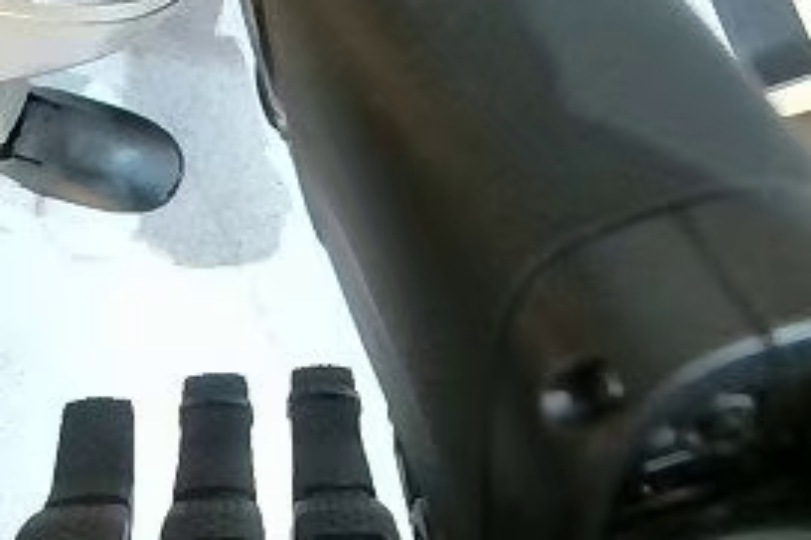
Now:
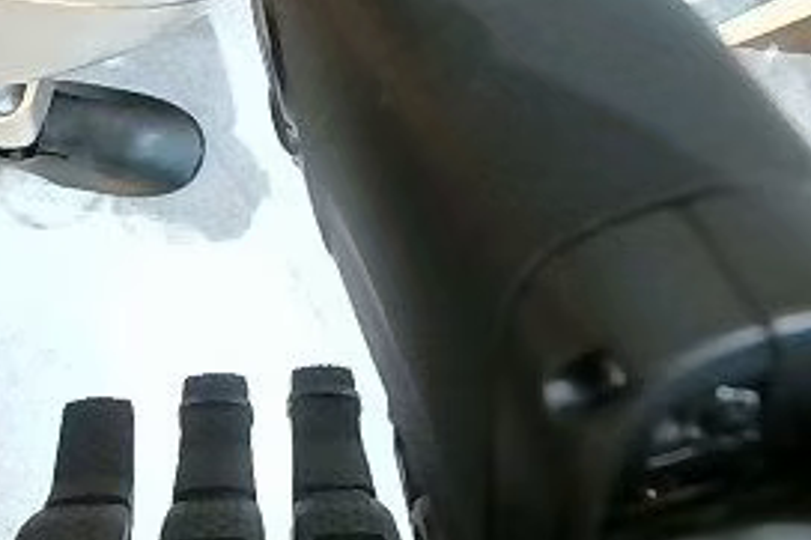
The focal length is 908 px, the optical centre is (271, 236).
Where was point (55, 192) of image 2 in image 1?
[28, 197]
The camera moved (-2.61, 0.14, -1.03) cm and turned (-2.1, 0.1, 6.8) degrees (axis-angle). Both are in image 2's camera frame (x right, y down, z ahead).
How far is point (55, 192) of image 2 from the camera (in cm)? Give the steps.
Same point in image 1: (28, 197)
Lens distortion: small
Corrected for the turn = (28, 197) rotated by (2.1, -0.1, -6.8) degrees = (21, 193)
Parallax in x = 21 - 55 = -34 px
Pixels from centre = 21 - 271 = -250 px
Depth = (focal length × move right - pixels from centre × move ahead) / parallax = (908 × (-2.61) - (-250) × (-1.03)) / (-34) = (-2369.88 - 257.5) / (-34) = -2627.38 / (-34) = 77.3 cm
